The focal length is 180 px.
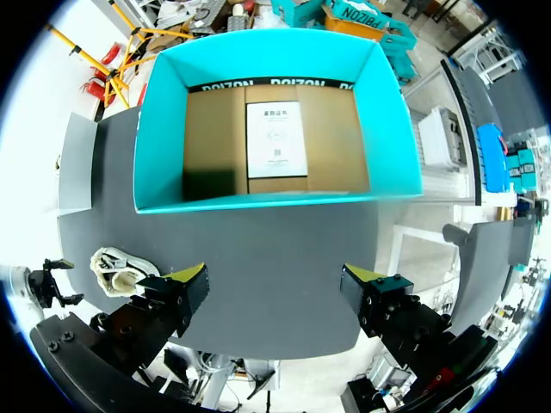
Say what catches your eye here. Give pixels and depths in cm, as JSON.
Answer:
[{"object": "white sheet", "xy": [275, 138], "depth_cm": 34.5}, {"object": "open shoebox", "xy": [164, 138], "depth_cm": 26.2}]

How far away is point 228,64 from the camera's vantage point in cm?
26.4

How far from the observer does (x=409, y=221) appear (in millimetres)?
464

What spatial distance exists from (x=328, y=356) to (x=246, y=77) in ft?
2.41

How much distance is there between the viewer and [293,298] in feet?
1.16

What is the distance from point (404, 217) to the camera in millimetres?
460

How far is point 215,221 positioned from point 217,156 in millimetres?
131

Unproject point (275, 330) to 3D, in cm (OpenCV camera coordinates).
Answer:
(-0.4, 29.7, 35.4)

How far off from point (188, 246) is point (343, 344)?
46.7cm

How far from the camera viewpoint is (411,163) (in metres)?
0.21

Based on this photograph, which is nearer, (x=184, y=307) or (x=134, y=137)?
(x=184, y=307)

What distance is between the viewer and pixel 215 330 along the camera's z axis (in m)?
0.35

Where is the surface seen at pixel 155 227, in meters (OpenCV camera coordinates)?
(-0.277, 0.053, 0.348)

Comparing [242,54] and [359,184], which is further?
[359,184]

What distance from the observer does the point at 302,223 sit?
1.151ft

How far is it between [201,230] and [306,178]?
234 millimetres

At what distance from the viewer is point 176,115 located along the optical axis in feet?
0.97

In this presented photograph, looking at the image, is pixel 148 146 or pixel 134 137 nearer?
pixel 148 146
